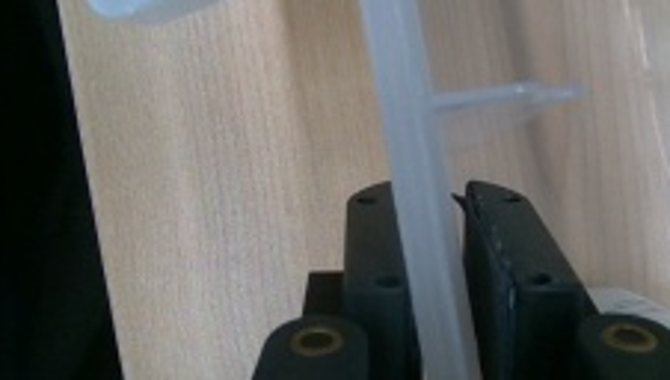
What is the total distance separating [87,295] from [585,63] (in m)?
0.179

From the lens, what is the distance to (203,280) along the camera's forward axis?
173 mm

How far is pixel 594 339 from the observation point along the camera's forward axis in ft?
0.210

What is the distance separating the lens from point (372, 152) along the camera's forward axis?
0.167 meters

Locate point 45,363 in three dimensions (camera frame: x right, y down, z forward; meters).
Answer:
(-0.097, 0.059, 0.224)

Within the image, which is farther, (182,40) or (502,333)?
(182,40)

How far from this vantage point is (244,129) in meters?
0.171

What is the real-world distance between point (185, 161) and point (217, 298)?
37 mm

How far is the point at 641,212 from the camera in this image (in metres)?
0.160

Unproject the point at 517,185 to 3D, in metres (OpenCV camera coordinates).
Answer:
(0.047, -0.001, 0.163)

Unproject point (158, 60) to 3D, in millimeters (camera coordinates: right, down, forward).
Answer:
(-46, -34, 173)

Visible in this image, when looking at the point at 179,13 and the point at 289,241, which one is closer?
the point at 179,13

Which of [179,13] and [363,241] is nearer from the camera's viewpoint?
[363,241]

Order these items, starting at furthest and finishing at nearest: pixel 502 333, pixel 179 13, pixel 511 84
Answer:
1. pixel 511 84
2. pixel 179 13
3. pixel 502 333

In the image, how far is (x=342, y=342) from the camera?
0.066 m

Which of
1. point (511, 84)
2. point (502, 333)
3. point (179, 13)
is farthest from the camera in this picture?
point (511, 84)

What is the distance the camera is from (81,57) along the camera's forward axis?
175 mm

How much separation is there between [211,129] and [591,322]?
0.407 feet

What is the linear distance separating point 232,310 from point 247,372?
1.7cm

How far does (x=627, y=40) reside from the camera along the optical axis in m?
0.159

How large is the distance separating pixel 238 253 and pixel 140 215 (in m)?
0.028

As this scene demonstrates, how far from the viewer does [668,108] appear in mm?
158
